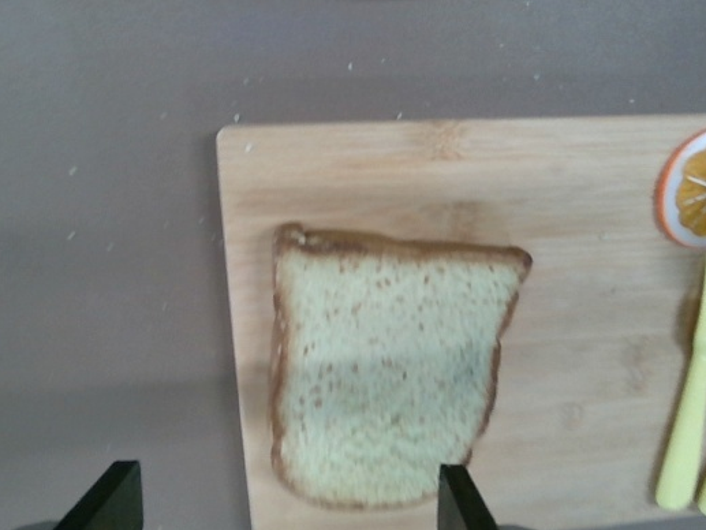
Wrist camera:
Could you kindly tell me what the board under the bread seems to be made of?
It seems to be wood.
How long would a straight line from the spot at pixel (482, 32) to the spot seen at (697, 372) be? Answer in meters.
0.212 m
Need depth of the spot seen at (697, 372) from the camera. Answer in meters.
0.289 m
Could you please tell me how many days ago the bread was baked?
The photo can't show that.
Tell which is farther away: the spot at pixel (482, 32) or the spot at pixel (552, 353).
the spot at pixel (552, 353)
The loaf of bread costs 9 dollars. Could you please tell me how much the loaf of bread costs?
9 dollars
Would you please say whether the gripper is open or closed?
It is open.
